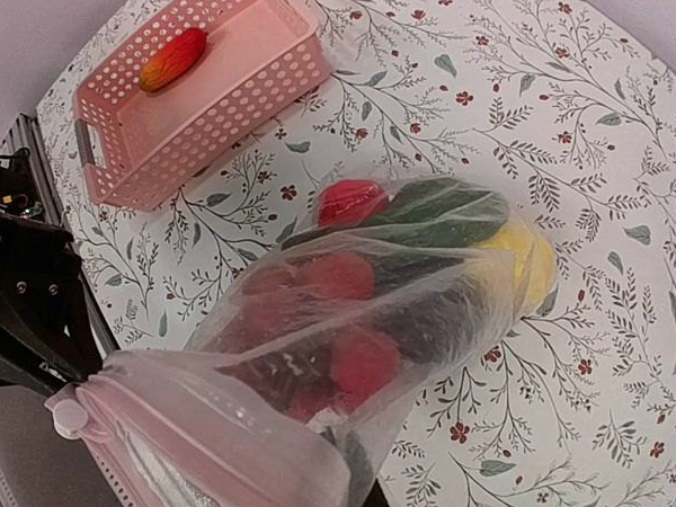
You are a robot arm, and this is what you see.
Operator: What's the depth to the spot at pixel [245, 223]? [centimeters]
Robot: 38.5
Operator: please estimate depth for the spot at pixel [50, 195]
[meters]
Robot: 0.491
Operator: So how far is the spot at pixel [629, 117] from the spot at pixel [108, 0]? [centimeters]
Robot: 85.3
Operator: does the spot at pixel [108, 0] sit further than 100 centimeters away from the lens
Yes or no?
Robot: no
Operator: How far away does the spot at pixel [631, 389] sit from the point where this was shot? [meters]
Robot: 0.264
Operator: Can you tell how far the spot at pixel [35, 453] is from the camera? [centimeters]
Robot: 42.5
